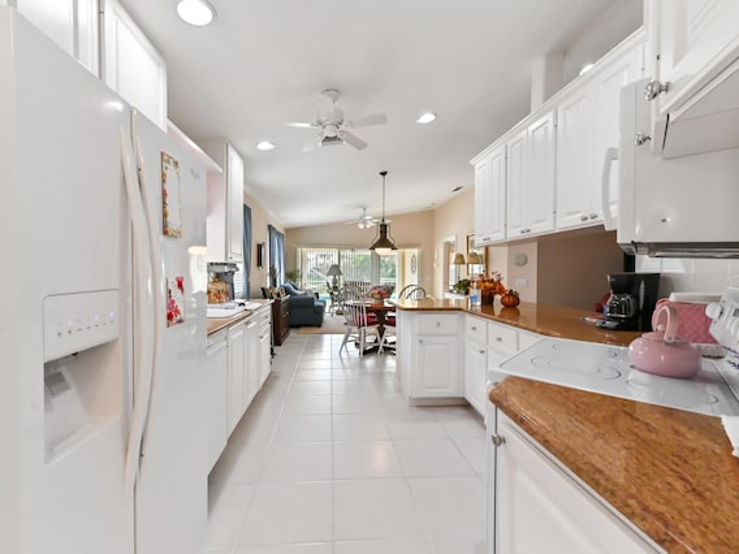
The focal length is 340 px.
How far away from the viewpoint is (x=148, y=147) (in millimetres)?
977

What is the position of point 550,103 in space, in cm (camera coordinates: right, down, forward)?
(122, -117, 237)

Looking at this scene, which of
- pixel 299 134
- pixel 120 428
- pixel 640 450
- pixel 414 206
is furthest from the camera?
pixel 414 206

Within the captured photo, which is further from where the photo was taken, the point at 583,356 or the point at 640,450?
the point at 583,356

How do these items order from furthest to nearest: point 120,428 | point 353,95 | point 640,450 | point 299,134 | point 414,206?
point 414,206, point 299,134, point 353,95, point 120,428, point 640,450

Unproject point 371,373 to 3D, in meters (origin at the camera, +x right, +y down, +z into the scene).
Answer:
(0.01, 1.15, 4.06)

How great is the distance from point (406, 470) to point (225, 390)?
1220 mm

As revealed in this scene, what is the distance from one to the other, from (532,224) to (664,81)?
1920 millimetres

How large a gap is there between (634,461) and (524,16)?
7.48ft

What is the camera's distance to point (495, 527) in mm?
1004

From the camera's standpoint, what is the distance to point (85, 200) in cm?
75

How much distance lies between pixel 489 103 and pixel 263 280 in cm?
491

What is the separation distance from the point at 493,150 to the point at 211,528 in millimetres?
3433

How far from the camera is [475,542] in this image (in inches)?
61.5

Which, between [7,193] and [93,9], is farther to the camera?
[93,9]

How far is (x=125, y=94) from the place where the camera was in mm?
1509

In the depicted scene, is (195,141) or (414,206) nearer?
(195,141)

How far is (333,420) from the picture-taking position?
2.77 m

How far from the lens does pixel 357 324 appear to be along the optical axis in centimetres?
498

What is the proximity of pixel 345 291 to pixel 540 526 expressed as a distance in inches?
241

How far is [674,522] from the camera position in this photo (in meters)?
0.50

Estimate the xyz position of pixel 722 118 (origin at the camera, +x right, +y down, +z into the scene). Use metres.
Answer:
(0.75, -0.34, 0.77)

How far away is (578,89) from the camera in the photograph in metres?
2.16
